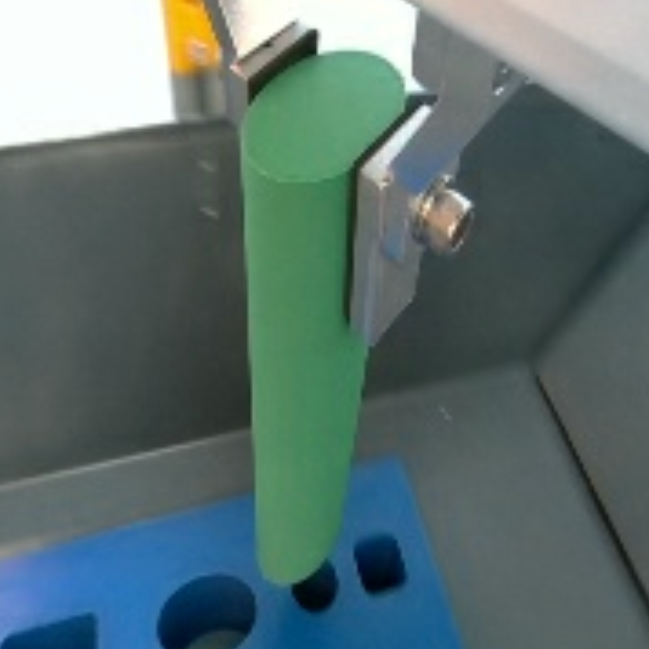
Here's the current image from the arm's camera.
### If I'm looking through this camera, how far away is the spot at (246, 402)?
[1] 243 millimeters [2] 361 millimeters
2

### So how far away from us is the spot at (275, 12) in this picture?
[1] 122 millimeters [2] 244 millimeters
1

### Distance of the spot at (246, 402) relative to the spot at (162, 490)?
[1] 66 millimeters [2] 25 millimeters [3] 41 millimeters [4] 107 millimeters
1

